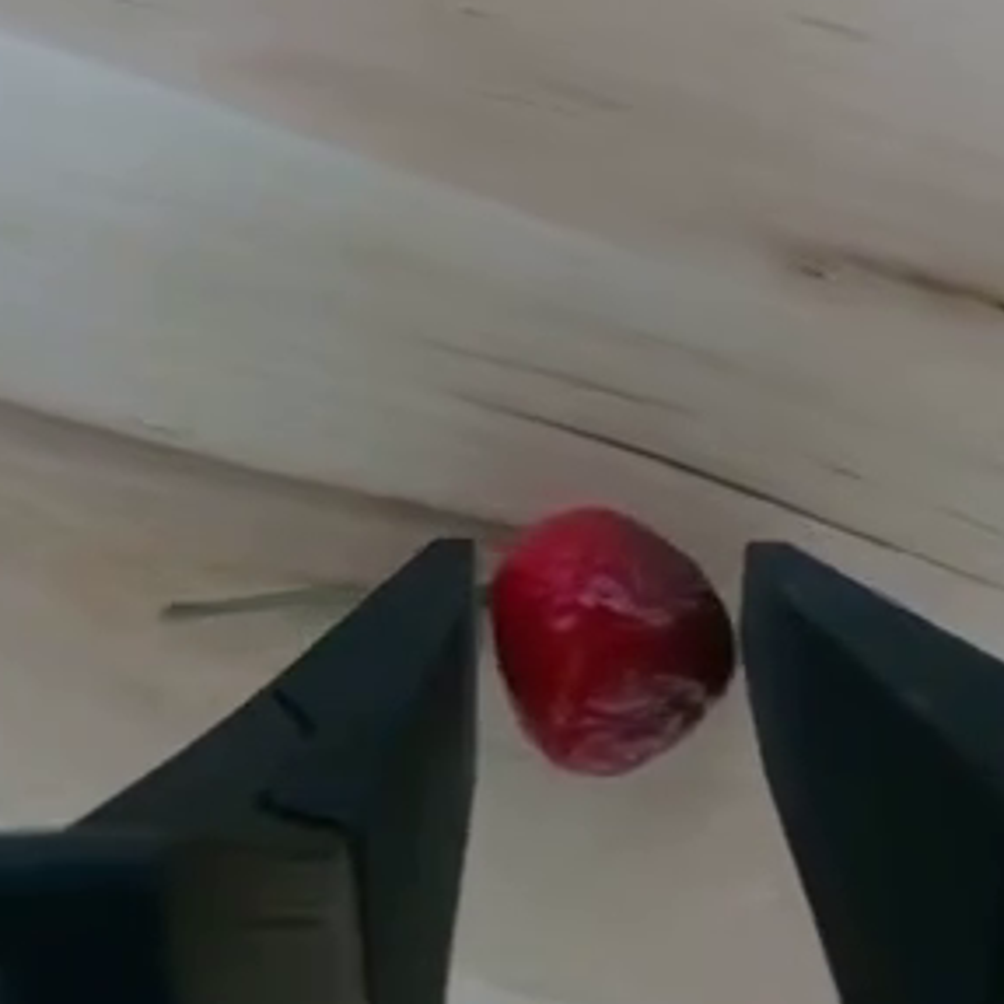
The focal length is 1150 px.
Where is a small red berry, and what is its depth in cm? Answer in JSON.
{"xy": [610, 638], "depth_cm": 10.2}
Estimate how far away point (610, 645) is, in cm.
10.2
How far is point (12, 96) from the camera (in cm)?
10.9
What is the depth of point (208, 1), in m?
0.105
